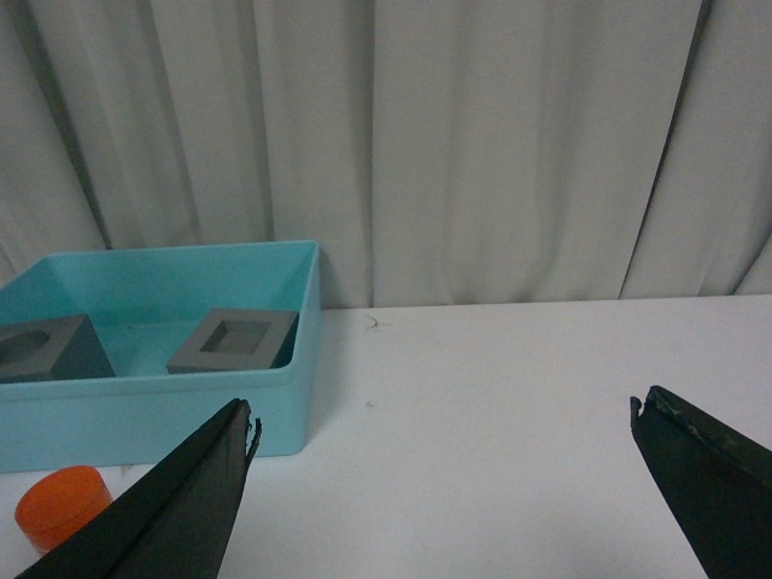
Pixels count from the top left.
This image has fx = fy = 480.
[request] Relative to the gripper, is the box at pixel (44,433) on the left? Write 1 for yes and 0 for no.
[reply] 1
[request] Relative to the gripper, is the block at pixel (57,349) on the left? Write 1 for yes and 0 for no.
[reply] 1
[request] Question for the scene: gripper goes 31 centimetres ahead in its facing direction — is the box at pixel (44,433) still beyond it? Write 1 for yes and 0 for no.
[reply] 0
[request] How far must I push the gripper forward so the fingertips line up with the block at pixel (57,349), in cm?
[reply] 26
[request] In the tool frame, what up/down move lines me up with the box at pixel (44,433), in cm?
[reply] down 22
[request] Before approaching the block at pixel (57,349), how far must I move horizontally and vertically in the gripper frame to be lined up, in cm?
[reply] left 30, then down 18
